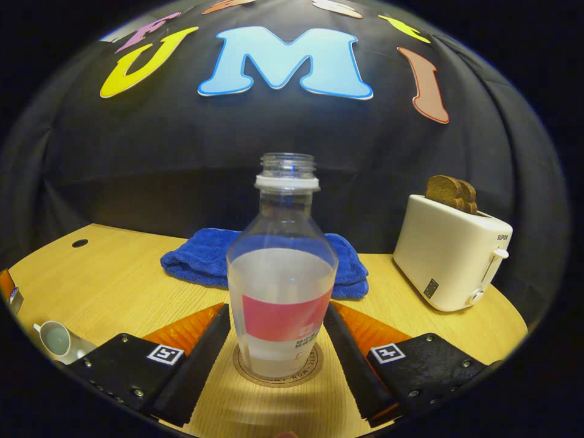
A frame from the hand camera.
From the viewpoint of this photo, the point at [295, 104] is 11.7 inches away.
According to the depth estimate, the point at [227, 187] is 13.8 inches from the camera.
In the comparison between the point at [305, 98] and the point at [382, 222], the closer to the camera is the point at [305, 98].
